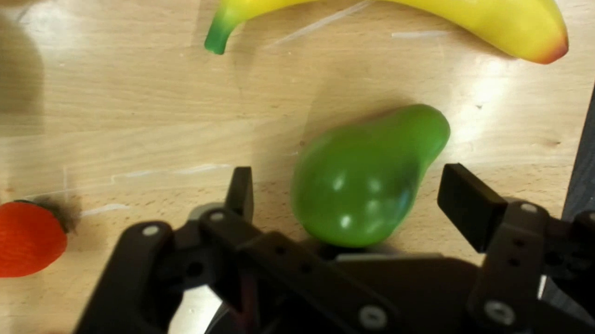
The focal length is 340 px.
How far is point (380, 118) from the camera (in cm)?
19.4
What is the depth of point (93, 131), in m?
0.214
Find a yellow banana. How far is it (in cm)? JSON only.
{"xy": [519, 24], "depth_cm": 17.0}
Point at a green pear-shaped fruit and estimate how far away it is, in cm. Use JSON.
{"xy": [364, 163], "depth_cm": 16.5}
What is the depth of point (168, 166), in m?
0.223
